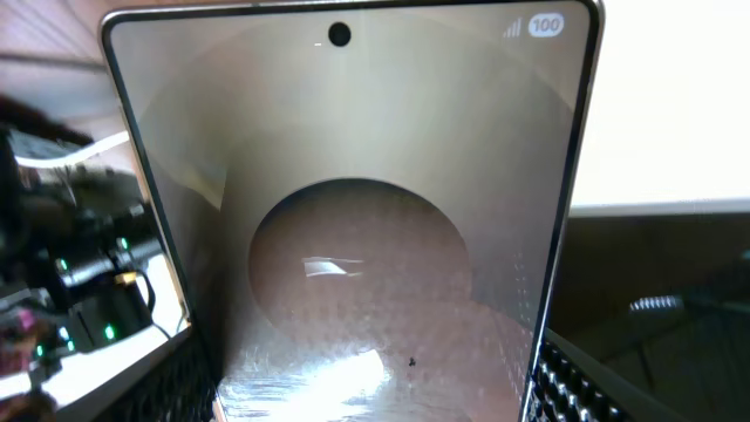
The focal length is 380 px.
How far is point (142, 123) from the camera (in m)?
0.07
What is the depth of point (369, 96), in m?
0.07
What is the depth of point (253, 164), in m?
0.07
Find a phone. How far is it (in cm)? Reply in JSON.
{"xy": [358, 129], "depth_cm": 7.0}
